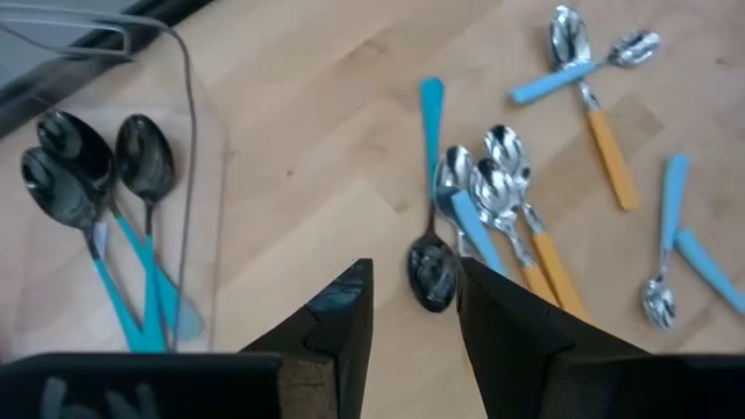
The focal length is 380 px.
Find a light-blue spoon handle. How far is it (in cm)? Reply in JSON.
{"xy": [431, 85], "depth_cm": 33.9}
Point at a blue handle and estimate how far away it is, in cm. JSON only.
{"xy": [676, 168], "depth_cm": 33.9}
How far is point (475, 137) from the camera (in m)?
0.338
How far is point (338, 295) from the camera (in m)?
0.080
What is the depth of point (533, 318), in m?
0.068
